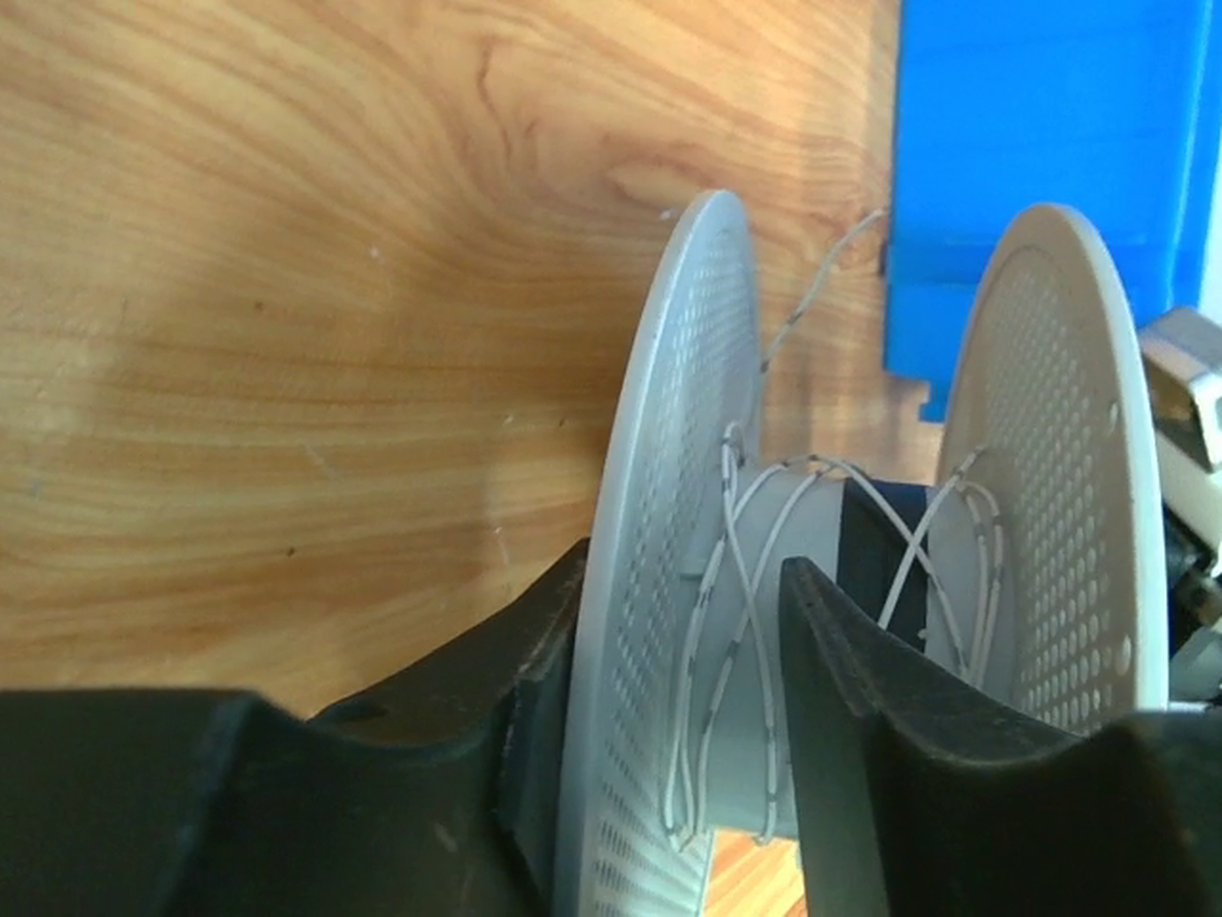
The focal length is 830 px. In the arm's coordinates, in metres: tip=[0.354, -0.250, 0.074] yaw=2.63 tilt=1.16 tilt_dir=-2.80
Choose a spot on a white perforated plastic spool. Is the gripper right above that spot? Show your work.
White perforated plastic spool: at (1047, 405)
Spot straight below the gripper: (671, 564)
Gap right in the image ≈ 0.050 m
Gap up in the image ≈ 0.031 m
Image right, in the arm's axes = (cos(yaw), sin(yaw)) = (cos(2.63), sin(2.63)) = (-0.872, 0.490)
Image up, in the arm's axes = (-sin(yaw), cos(yaw)) = (-0.490, -0.872)
Move = gap right × image right + gap up × image up = 0.050 × (-0.872, 0.490) + 0.031 × (-0.490, -0.872) = (-0.059, -0.003) m
Goal = tip + move = (0.354, -0.250) + (-0.059, -0.003) = (0.295, -0.253) m
Distance to move = √((-0.059)² + (-0.003)²) = 0.059 m
Lined up (within 0.02 m)? 0.059 ≥ 0.02, so no
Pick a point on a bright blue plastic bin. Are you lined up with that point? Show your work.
Bright blue plastic bin: at (1058, 90)
Spot straight below the gripper: (671, 564)
Gap right in the image ≈ 0.220 m
Gap up in the image ≈ 0.143 m
Image right, in the arm's axes = (cos(yaw), sin(yaw)) = (cos(2.63), sin(2.63)) = (-0.872, 0.490)
Image up, in the arm's axes = (-sin(yaw), cos(yaw)) = (-0.490, -0.872)
Move = gap right × image right + gap up × image up = 0.220 × (-0.872, 0.490) + 0.143 × (-0.490, -0.872) = (-0.262, -0.017) m
Goal = tip + move = (0.354, -0.250) + (-0.262, -0.017) = (0.092, -0.267) m
Distance to move = √((-0.262)² + (-0.017)²) = 0.263 m
Lined up (within 0.02 m)? 0.263 ≥ 0.02, so no
